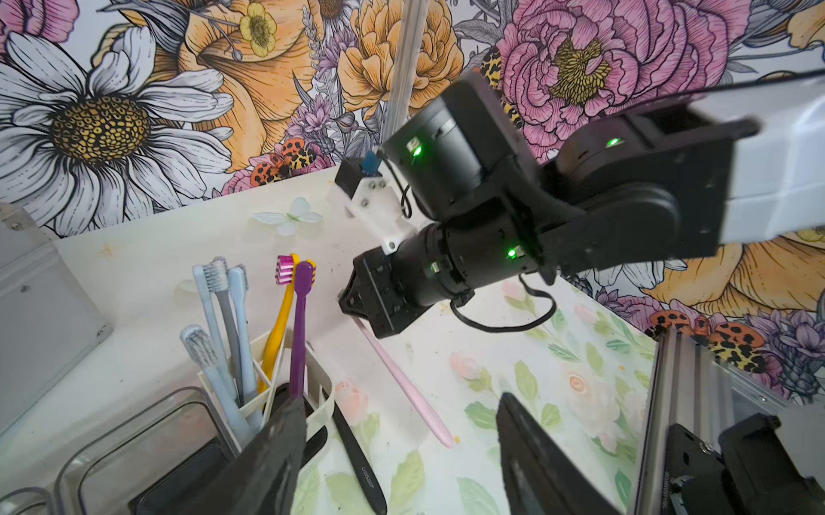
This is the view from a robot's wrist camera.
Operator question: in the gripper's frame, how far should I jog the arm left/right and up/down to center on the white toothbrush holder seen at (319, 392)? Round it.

8 cm to the left, 14 cm down

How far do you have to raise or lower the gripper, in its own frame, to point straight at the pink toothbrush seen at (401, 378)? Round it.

20 cm down

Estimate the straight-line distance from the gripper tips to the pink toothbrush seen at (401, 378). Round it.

27 cm

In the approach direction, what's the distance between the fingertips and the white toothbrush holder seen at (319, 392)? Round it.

11 cm

